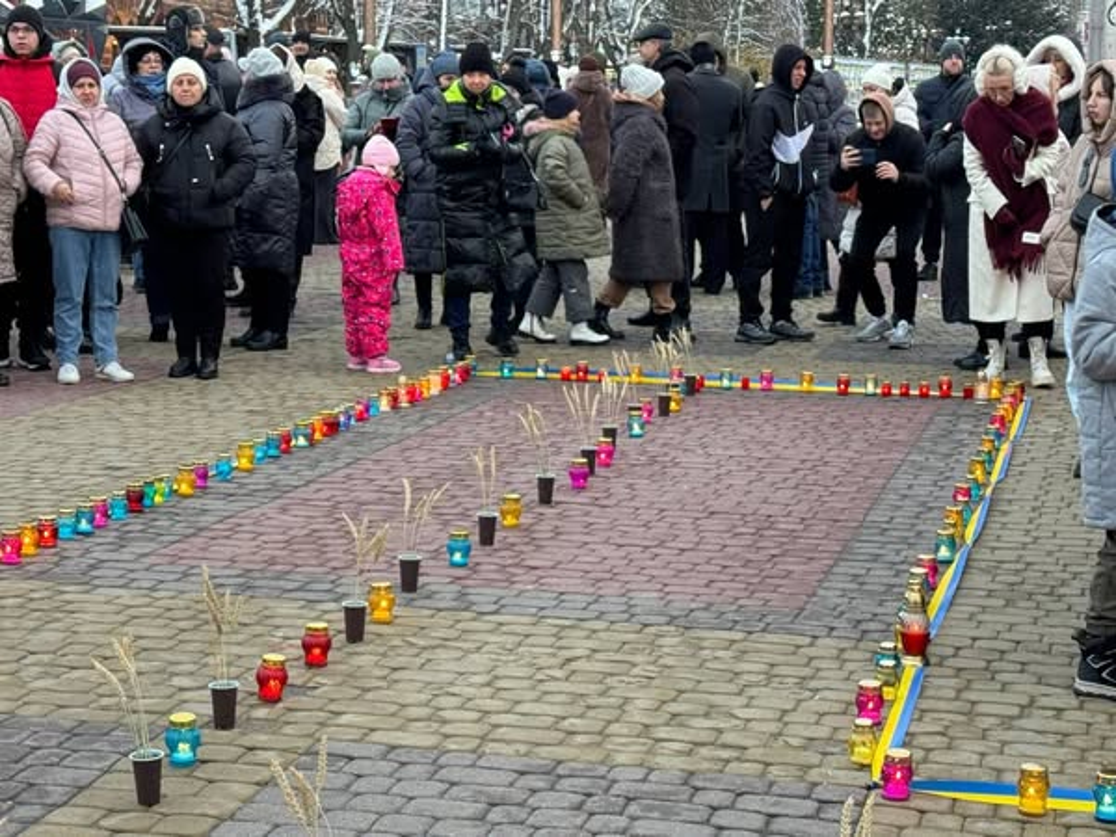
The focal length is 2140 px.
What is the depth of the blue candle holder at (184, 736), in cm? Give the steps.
Edges: (182, 711), (182, 768)
True size ≈ 16.7 cm
Size in the image = 768 - 711 = 57 px
Depth = focal length * true size / size in the image = 2140 * 16.7 / 57 = 627.0 cm
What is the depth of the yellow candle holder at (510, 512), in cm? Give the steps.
Edges: (513, 492), (508, 528)
True size ≈ 16.4 cm
Size in the image = sqrt((513 - 508)^2 + (528 - 492)^2) = 36 px
Depth = focal length * true size / size in the image = 2140 * 16.4 / 36 = 974.9 cm
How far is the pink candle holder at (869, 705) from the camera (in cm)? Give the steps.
Edges: (876, 680), (873, 724)
True size ≈ 13.8 cm
Size in the image = sqrt((876 - 873)^2 + (724 - 680)^2) = 44 px
Depth = focal length * true size / size in the image = 2140 * 13.8 / 44 = 671.2 cm
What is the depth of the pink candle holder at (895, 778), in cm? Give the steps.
Edges: (900, 747), (894, 801)
True size ≈ 15.5 cm
Size in the image = sqrt((900 - 894)^2 + (801 - 747)^2) = 54 px
Depth = focal length * true size / size in the image = 2140 * 15.5 / 54 = 614.3 cm
